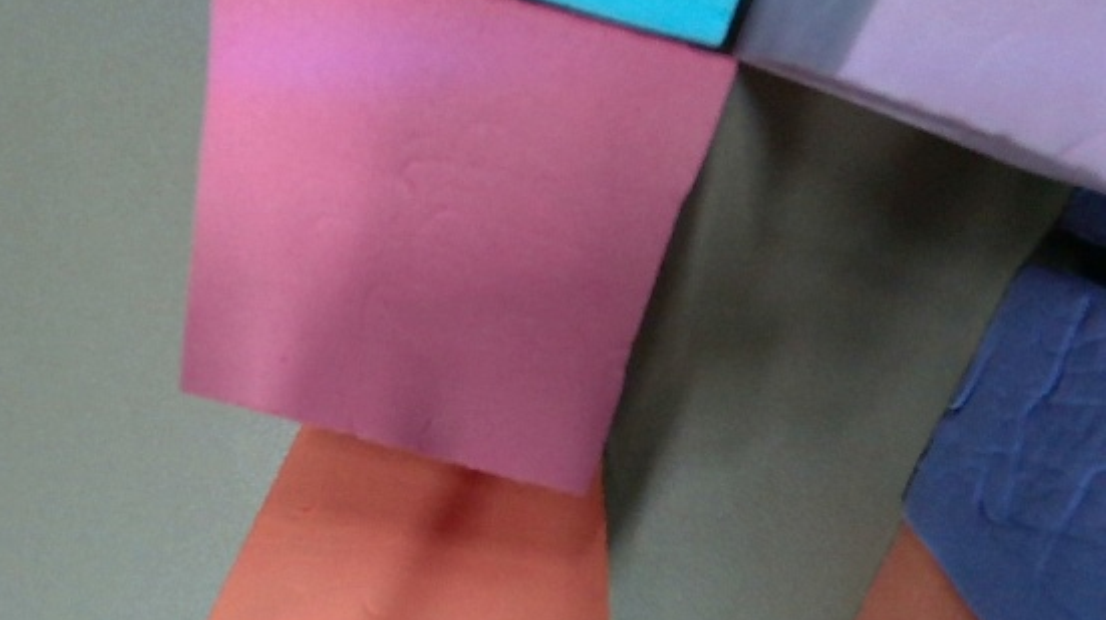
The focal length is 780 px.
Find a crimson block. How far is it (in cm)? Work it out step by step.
Location: (434, 231)
Opposite edges: (200, 154), (656, 276)
Size in the image = sqrt((656 - 200)**2 + (276 - 154)**2) = 472 px
True size ~ 5.8 cm
Distance = focal length * true size / size in the image = 780 * 5.8 / 472 = 9.6 cm
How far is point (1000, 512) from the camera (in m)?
0.139
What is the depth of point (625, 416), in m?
0.167
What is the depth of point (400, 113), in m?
0.091
